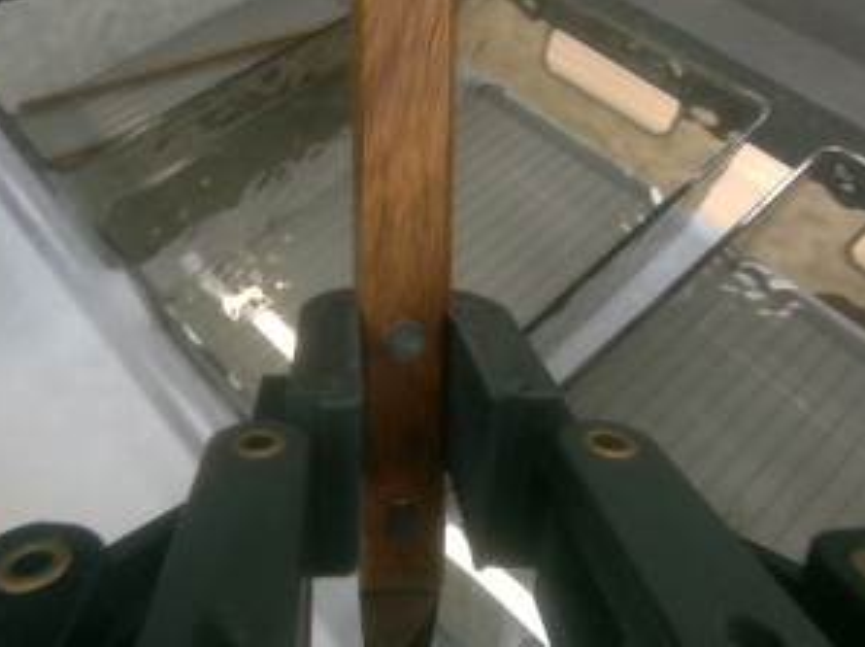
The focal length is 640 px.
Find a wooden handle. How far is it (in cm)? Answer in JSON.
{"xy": [406, 569], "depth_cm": 8.4}
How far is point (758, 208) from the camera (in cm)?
26.5
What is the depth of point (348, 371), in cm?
7.1
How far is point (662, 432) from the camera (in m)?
0.279
